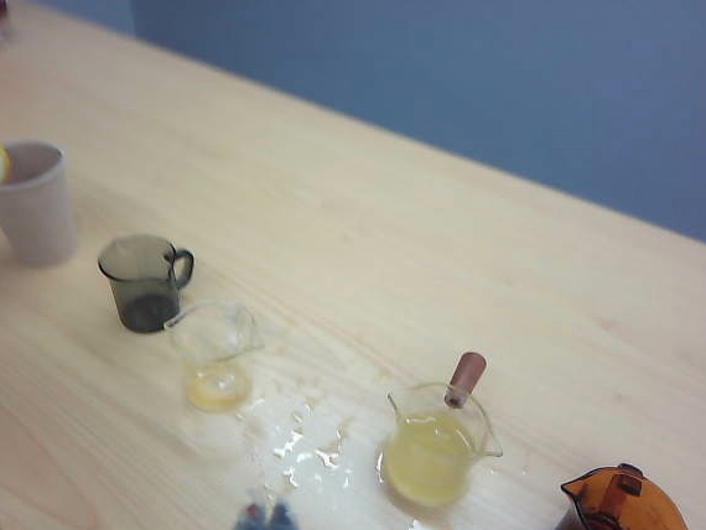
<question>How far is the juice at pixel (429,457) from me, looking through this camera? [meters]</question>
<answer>Around 0.364 meters</answer>
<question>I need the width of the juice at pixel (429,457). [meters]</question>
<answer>Around 0.059 meters</answer>
